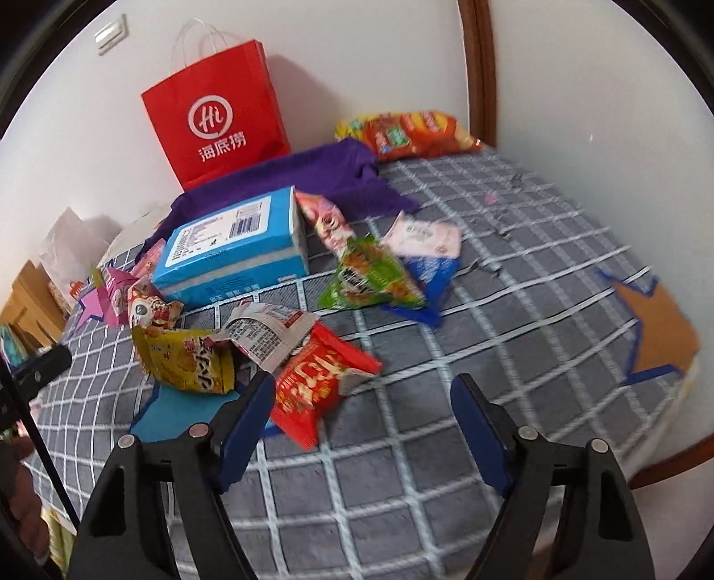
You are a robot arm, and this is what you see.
- Find the distance between pixel (339, 112) and the camera. Use millimetres. Tell me briefly.
- Around 503 millimeters.
- Give me the depth of pixel (291, 409). Use millimetres. Tell me briefly.
- That's 154 millimeters.
- In this picture, how far from the camera is pixel (397, 282), in millimetres? Tell me briefly.
- 185 millimeters or so.
- the depth at pixel (483, 111), in millimetres? Tell me briefly.
- Maybe 517 millimeters.
- So which is further, pixel (563, 118) or pixel (346, 310)? Tell me briefly.
- Pixel (563, 118) is further away.
- Quick one: depth of pixel (300, 72), in millimetres? Tell me briefly.
- 412 millimeters, roughly.
